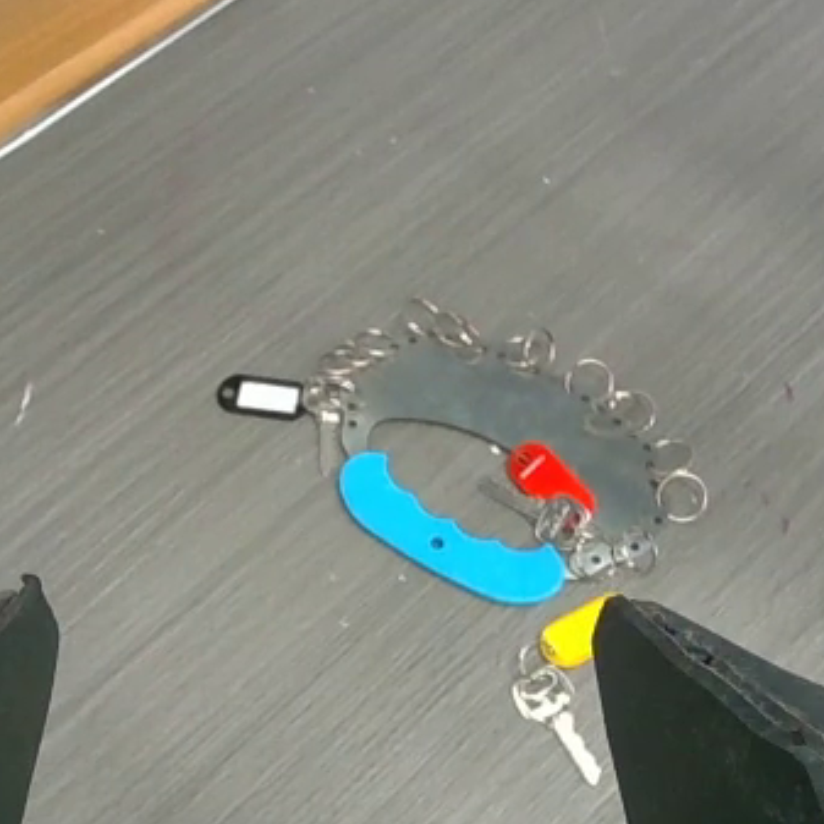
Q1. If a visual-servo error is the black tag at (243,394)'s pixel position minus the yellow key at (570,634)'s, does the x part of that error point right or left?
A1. left

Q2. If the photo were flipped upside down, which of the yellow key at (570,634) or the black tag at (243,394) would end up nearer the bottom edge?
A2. the black tag

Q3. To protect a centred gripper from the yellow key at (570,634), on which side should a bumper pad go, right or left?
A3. right

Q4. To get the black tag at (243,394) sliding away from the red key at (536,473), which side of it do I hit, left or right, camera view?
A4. right

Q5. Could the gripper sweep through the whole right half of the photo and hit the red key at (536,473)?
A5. yes

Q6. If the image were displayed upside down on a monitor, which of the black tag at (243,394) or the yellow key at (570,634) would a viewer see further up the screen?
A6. the yellow key

